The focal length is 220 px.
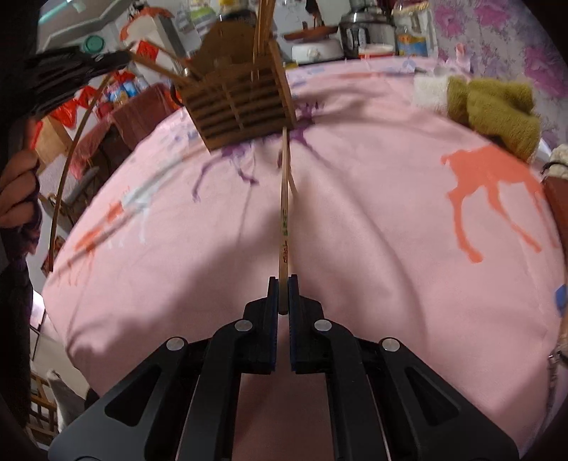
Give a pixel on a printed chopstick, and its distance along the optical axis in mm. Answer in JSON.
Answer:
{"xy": [284, 212], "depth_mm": 163}

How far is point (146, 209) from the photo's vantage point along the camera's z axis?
0.270 meters

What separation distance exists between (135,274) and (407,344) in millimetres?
248

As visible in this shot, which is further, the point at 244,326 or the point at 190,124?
the point at 190,124

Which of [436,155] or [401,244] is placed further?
[436,155]

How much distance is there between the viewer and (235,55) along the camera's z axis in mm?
243

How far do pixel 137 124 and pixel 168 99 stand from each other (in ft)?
1.708

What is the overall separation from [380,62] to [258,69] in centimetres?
45.9

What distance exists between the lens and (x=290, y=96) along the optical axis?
26.6 cm

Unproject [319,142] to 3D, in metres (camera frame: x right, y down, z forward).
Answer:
(0.041, -0.098, 0.235)

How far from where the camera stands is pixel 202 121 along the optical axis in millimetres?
279

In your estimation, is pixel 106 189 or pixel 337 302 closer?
pixel 337 302

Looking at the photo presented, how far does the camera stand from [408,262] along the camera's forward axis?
12.1 centimetres

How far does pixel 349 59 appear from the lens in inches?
26.37

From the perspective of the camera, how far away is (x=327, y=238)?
15.1cm

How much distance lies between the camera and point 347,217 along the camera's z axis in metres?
0.157

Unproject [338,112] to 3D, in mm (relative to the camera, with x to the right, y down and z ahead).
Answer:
(78, -166, 279)

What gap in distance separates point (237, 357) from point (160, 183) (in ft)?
1.039
